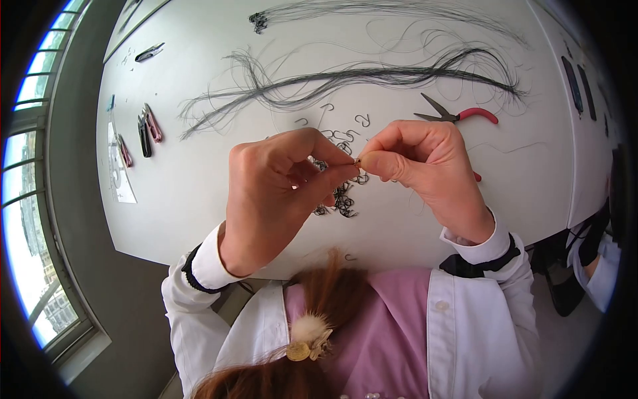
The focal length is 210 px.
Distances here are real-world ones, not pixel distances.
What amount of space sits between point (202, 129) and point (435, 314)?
1.146 feet

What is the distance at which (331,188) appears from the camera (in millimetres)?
140

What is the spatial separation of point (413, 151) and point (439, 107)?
9.6 cm

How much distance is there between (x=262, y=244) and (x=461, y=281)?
7.63 inches

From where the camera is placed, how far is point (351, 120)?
21.8 centimetres

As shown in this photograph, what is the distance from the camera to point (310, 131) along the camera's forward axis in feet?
0.399

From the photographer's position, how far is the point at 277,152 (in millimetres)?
111

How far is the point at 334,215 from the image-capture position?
24.4cm

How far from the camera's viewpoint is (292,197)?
0.425ft

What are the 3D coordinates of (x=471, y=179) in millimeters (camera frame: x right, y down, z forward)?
(113, -12, 117)

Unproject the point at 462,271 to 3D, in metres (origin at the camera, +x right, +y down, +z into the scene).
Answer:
(0.178, 0.092, 0.190)

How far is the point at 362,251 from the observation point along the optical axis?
0.248 m

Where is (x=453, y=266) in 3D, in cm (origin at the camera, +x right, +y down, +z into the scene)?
(16.9, 8.8, 20.0)

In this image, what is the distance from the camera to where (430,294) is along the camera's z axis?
0.162 meters

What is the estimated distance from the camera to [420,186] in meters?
0.130
